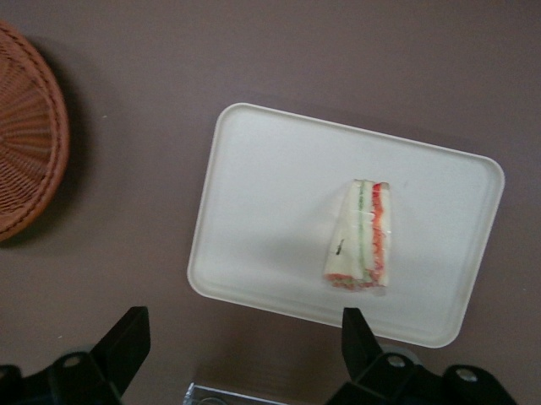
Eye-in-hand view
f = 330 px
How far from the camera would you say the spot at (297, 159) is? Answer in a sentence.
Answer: The distance from the camera to the spot at (297, 159) is 432 millimeters.
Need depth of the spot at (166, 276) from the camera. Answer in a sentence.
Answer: The spot at (166, 276) is at a depth of 460 millimeters.
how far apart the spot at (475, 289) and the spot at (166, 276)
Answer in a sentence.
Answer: Between the spot at (475, 289) and the spot at (166, 276), the distance is 421 millimeters.
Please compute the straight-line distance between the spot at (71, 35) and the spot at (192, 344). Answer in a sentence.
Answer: A string stretched from the spot at (71, 35) to the spot at (192, 344) would measure 452 millimeters.
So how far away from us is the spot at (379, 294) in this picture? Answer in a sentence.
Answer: From the lens, the spot at (379, 294) is about 444 millimeters away.
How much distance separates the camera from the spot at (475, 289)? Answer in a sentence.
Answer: The range from the camera to the spot at (475, 289) is 437 millimeters.
